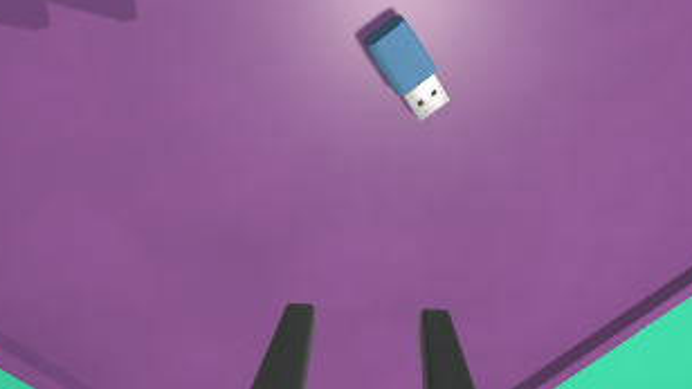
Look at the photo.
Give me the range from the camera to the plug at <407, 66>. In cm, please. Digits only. 21
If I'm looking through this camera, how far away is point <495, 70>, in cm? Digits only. 23
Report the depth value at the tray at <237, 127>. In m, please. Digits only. 0.22
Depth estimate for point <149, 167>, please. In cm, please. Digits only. 22
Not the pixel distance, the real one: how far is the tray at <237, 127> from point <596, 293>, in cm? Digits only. 17
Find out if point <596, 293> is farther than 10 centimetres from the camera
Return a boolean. true
